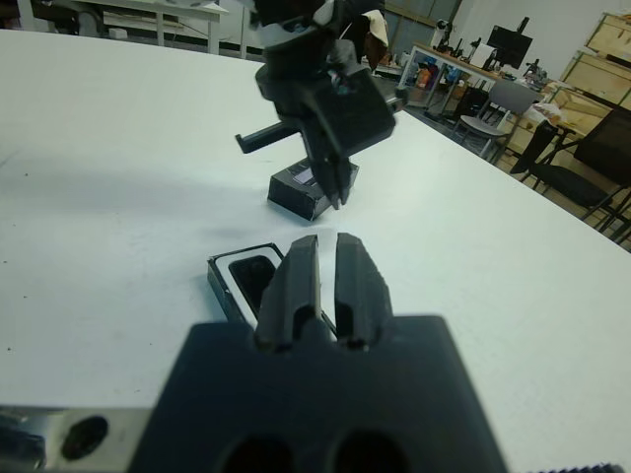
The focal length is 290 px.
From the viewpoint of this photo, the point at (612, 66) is 96 in away.
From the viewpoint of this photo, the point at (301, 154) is 16 in away.
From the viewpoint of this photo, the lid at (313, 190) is 11 in away.
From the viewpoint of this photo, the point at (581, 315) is 12 in away.
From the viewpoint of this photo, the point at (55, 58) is 17 in away.
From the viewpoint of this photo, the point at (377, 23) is 81 in away.
